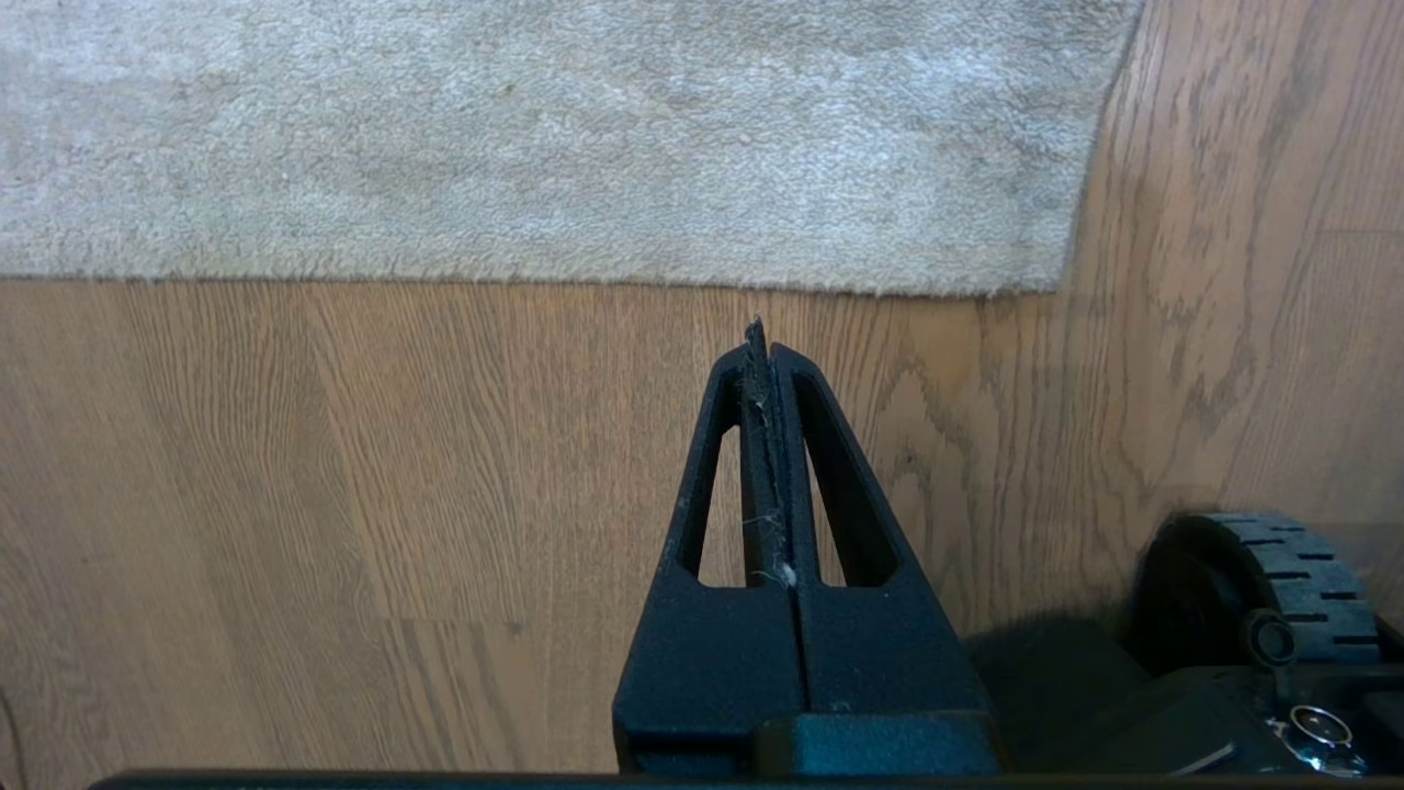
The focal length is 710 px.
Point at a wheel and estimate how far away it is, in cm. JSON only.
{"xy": [1231, 563], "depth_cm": 43.5}
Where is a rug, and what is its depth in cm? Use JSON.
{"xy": [787, 144], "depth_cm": 40.5}
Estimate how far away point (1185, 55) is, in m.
0.391
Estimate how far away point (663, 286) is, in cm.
45.5
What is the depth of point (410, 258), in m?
0.444
